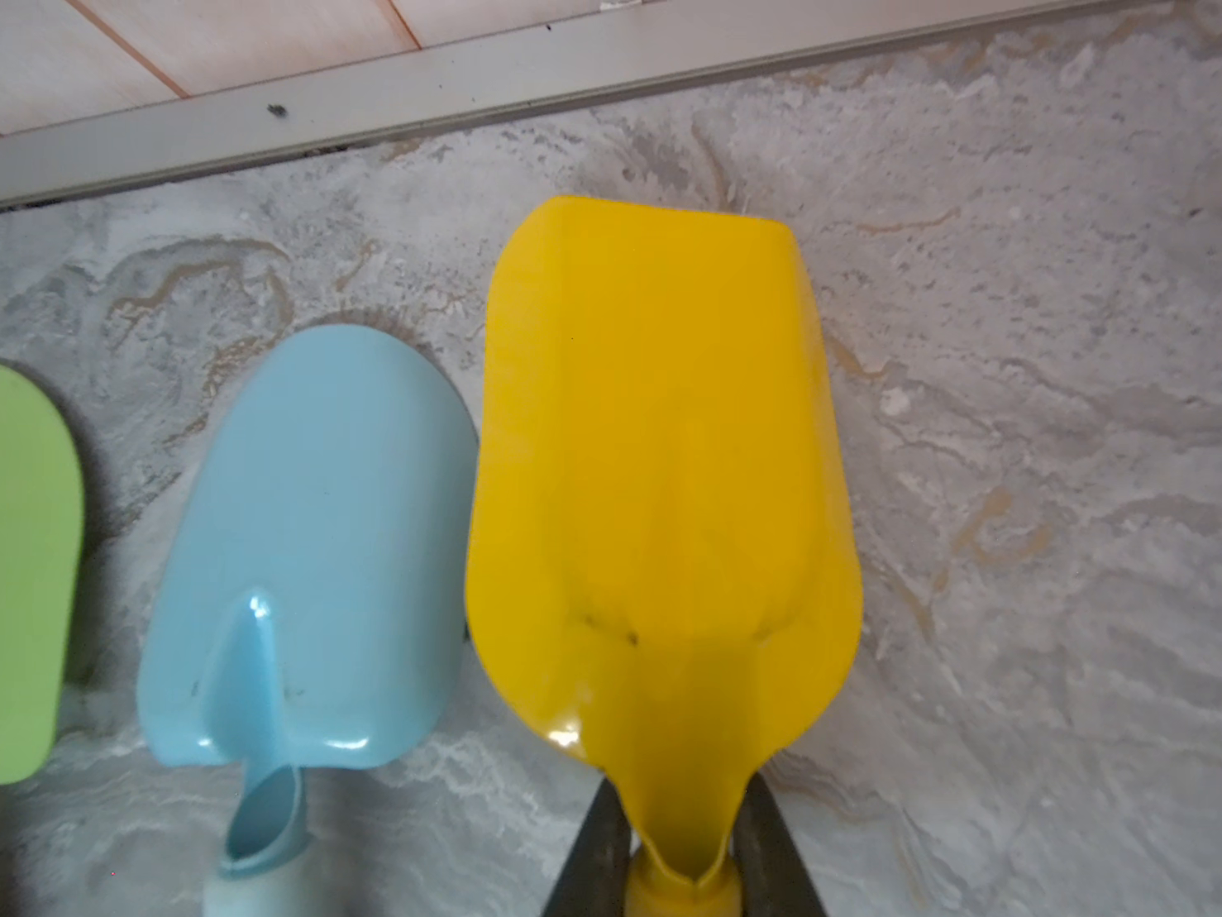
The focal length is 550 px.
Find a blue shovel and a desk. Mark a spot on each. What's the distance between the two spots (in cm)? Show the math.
Blue shovel: at (312, 550), depth ≈ 10.8 cm
Desk: at (1129, 430), depth ≈ 10.5 cm
Gap across the image ≈ 15.8 cm
Depth gap = 10.8 - 10.5 = 0.3 cm
Straight-line distance = √(gap across the image² + depth gap²) = √(15.8² + 0.3²) = 15.8 cm
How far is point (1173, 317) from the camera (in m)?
0.11
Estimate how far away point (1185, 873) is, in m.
0.10
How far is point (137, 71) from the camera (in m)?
0.16
